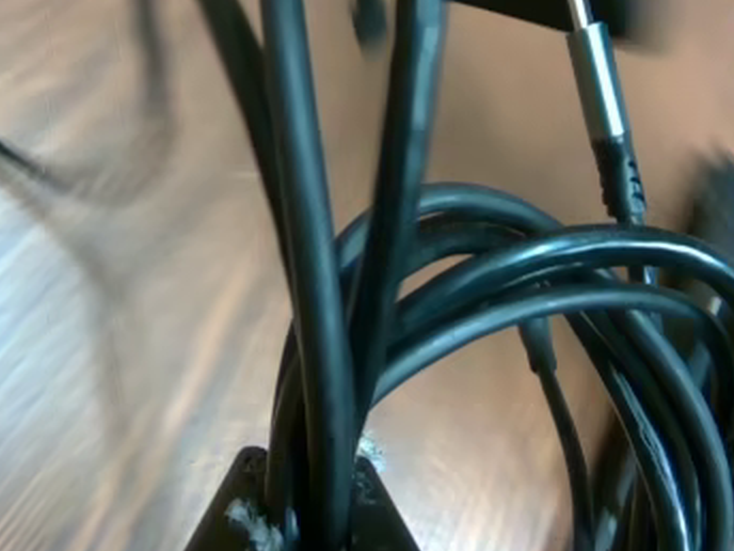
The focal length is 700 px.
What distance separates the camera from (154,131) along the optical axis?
29.5 cm

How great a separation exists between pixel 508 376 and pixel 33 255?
227 millimetres

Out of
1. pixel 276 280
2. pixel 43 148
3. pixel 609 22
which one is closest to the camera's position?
pixel 609 22

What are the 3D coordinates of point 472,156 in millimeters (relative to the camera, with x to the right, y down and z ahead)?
(56, -64, 375)

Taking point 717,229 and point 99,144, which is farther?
point 717,229

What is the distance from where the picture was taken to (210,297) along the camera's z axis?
290mm

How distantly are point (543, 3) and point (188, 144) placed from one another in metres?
0.188

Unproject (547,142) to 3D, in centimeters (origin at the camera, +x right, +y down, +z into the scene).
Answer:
(10.3, -7.7, 40.4)

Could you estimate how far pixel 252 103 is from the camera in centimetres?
32.0

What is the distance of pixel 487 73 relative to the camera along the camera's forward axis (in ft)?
1.295

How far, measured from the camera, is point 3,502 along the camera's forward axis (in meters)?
0.239

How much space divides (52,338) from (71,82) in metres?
0.109

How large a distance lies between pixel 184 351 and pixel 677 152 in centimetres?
34.4

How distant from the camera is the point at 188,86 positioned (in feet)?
1.005

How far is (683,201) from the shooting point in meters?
0.446

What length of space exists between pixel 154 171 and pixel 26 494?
5.32 inches

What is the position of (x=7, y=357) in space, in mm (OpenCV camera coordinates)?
(-133, 30, 249)

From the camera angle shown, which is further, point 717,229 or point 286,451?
point 717,229

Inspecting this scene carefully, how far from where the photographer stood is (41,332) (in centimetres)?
25.6

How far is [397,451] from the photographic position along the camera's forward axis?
1.033 feet

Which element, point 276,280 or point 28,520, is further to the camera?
point 276,280

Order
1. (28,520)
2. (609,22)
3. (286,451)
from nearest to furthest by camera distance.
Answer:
1. (286,451)
2. (609,22)
3. (28,520)

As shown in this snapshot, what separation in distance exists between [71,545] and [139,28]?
0.707ft
